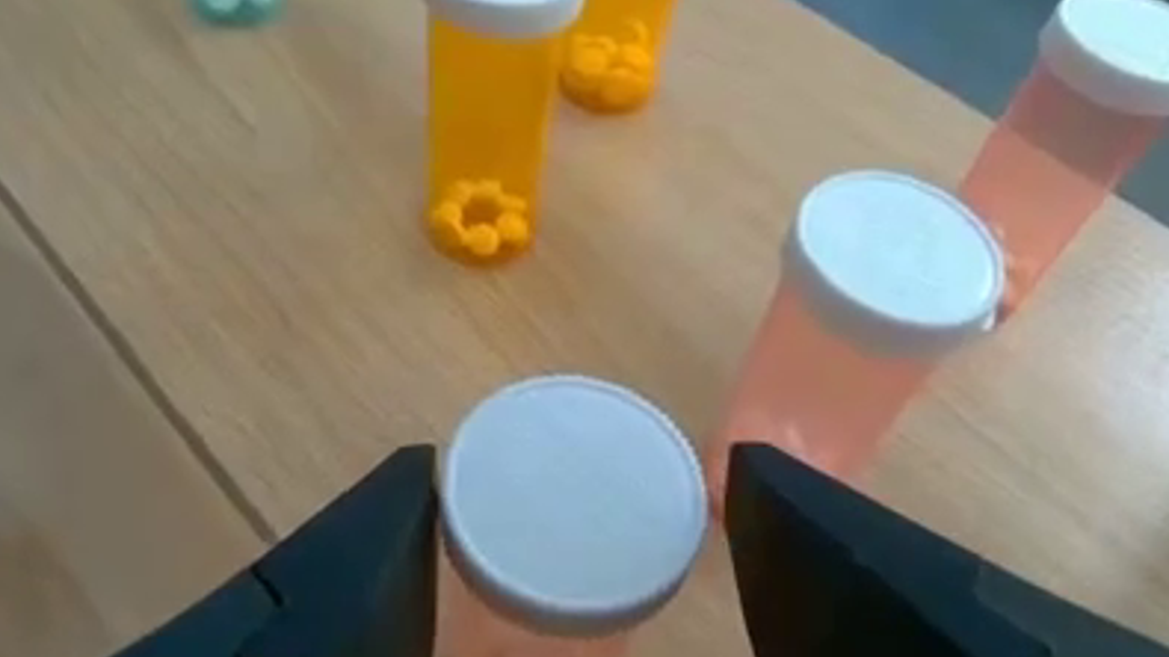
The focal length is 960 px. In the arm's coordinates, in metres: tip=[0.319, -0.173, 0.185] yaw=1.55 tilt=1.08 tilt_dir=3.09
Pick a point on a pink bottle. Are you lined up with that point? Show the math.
Pink bottle: at (560, 560)
Spot straight below the gripper: (601, 480)
Offset right in the picture ≈ -0.005 m
Offset up in the picture ≈ -0.012 m
Picture right, in the arm's axes = (cos(yaw), sin(yaw)) = (cos(1.55), sin(1.55)) = (0.021, 1.000)
Picture up, in the arm's axes = (-sin(yaw), cos(yaw)) = (-1.000, 0.021)
Move = offset right × picture right + offset up × picture up = -0.005 × (0.021, 1.000) + (-0.012) × (-1.000, 0.021) = (0.012, -0.005) m
Goal = tip + move = (0.319, -0.173) + (0.012, -0.005) = (0.331, -0.178) m
Distance to move = √(0.012² + (-0.005)²) = 0.013 m
Lined up (within 0.02 m)? 0.013 < 0.02, so yes
